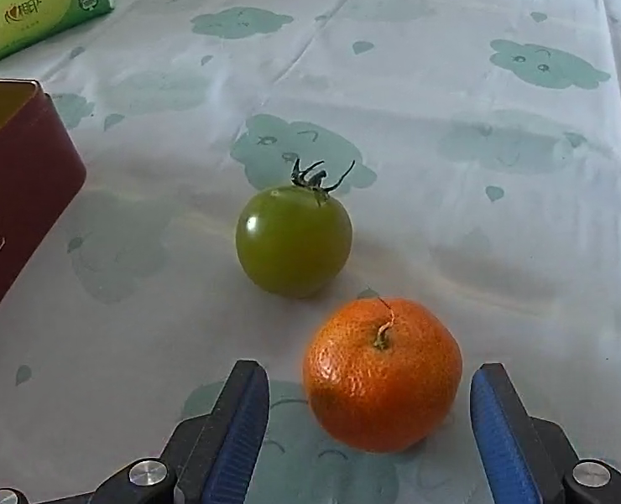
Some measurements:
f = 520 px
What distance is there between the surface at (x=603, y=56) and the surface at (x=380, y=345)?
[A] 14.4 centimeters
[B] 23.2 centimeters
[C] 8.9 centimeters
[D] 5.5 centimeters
B
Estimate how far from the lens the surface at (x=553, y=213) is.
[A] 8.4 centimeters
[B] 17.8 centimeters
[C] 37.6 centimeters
B
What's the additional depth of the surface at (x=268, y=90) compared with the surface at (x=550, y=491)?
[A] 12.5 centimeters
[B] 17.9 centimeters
B
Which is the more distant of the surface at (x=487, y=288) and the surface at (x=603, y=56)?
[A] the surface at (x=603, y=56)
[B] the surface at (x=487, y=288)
A
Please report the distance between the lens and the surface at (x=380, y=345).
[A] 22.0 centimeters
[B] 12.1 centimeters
B
